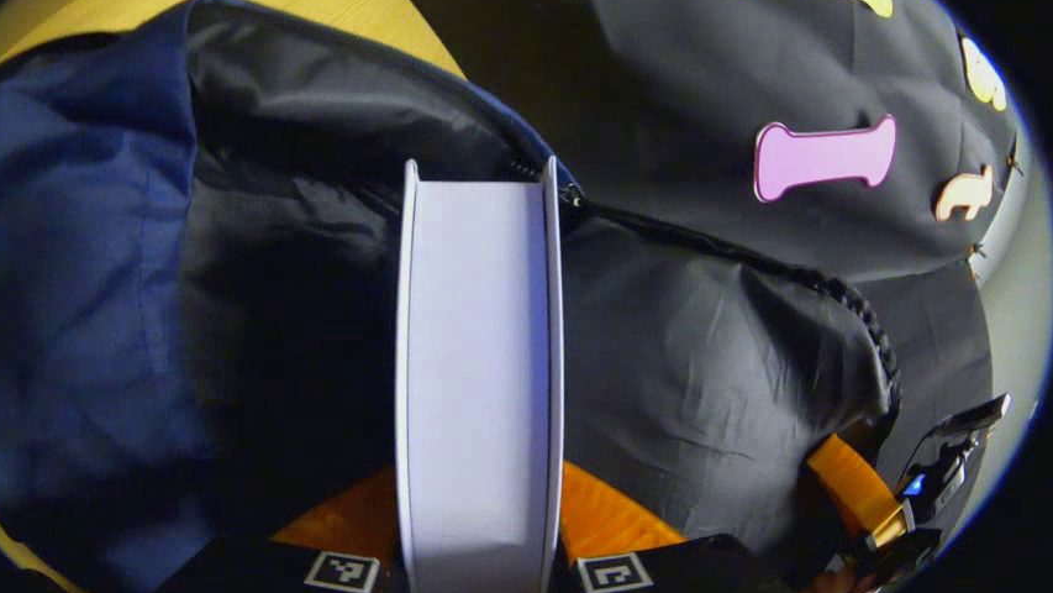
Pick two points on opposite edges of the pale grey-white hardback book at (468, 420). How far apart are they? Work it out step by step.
Real size ≈ 4.1 cm
Opposite edges: (396, 420), (562, 420)
Apparent size = 562 - 396 = 166 px
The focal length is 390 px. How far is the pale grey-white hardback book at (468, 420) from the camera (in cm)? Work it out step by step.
Depth = focal length × real size / apparent size = 390 × 4.1 / 166 = 9.6 cm
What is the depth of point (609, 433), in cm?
13.4
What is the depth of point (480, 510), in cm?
8.6
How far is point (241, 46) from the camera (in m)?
0.080
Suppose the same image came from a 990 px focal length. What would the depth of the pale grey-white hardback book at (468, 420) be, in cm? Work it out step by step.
Depth = focal length × real size / apparent size = 990 × 4.1 / 166 = 24.5 cm
